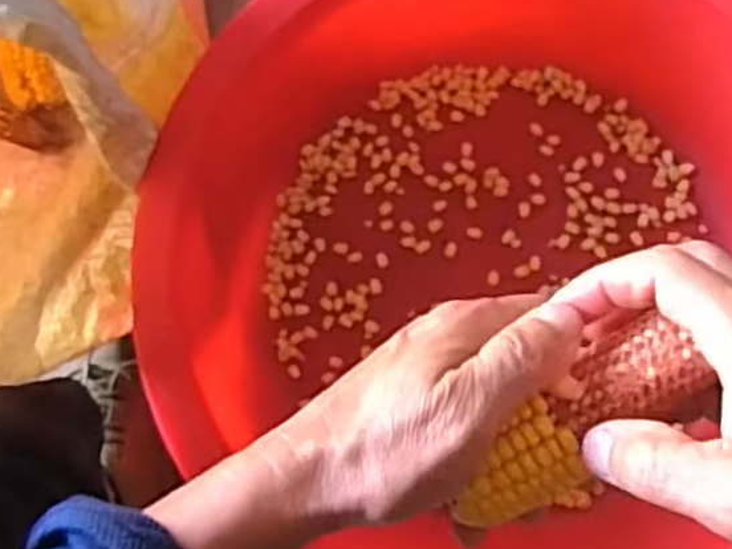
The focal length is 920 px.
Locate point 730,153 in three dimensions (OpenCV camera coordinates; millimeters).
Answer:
(282, -94, 711)

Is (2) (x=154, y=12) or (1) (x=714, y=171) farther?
(1) (x=714, y=171)

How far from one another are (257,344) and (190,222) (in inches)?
5.69

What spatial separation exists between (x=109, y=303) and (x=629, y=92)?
0.46m

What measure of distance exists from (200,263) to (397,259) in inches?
6.86

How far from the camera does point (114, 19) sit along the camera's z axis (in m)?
0.57

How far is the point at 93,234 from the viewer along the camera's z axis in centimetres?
69.9

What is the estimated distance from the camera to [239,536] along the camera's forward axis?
0.30m

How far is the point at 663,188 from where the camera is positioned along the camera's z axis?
0.78 meters

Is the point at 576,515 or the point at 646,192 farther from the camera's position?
the point at 646,192

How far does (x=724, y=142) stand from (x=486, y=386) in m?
0.49

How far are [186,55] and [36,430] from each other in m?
0.32

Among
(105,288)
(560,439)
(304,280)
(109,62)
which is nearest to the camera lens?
(560,439)

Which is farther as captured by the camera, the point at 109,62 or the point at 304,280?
the point at 304,280

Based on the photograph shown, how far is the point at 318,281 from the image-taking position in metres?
0.78

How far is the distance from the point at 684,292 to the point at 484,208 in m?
0.48

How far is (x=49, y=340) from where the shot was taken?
0.65m

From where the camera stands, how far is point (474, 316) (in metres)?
0.34

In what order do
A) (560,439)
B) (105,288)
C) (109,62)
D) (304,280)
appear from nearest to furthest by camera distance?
(560,439), (109,62), (105,288), (304,280)

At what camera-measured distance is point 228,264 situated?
2.388 ft

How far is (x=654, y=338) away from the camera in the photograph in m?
0.33

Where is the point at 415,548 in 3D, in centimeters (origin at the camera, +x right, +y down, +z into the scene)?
(3.4, 19.0, 63.5)

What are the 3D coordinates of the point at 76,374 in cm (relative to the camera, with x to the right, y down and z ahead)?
(-21.9, 7.6, 69.5)
